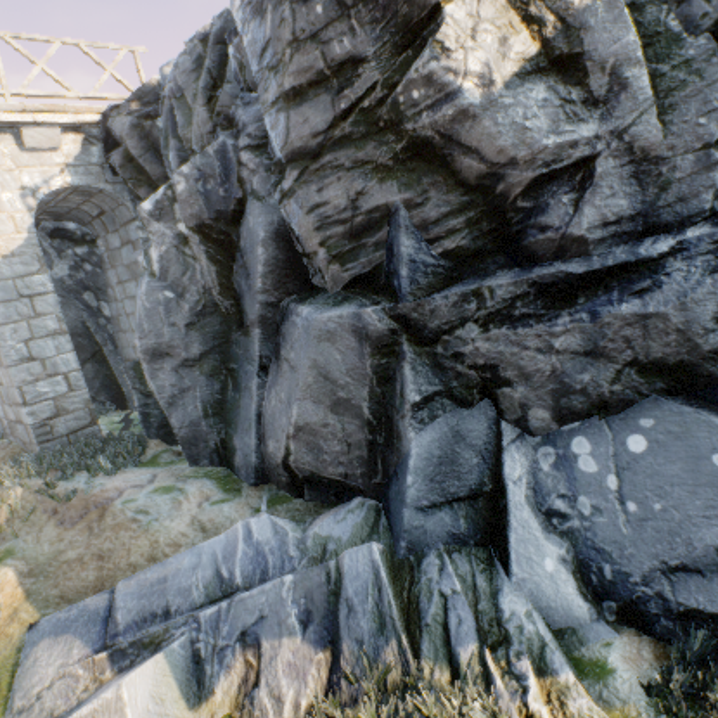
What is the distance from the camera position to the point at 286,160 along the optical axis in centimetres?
675

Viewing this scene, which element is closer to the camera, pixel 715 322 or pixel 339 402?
pixel 715 322

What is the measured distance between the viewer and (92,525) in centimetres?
789

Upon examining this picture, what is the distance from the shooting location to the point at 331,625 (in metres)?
4.97

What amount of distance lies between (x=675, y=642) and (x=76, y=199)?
12819 millimetres

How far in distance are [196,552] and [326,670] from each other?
8.39 ft

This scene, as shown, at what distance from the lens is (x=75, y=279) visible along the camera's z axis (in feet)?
46.0

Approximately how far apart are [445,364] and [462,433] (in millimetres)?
799

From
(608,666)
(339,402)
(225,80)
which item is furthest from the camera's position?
(225,80)

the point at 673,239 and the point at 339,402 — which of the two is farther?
the point at 339,402

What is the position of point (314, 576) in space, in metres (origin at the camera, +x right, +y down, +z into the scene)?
(-0.43, 2.11, 5.34)

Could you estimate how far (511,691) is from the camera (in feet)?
12.5

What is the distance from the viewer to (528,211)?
582 cm

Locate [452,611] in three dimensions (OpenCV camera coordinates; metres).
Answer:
(0.82, 2.21, 4.76)

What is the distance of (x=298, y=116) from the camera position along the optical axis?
6573 mm

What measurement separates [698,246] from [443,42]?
3177mm

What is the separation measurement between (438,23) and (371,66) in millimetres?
852

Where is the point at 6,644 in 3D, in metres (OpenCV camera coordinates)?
(-3.87, 3.14, 6.17)

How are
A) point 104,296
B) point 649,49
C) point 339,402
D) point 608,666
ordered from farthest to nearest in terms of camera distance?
1. point 104,296
2. point 339,402
3. point 649,49
4. point 608,666

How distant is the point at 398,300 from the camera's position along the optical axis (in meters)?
6.34

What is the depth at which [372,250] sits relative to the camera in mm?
6609

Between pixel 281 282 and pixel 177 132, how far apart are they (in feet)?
12.7

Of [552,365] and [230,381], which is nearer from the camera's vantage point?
[552,365]
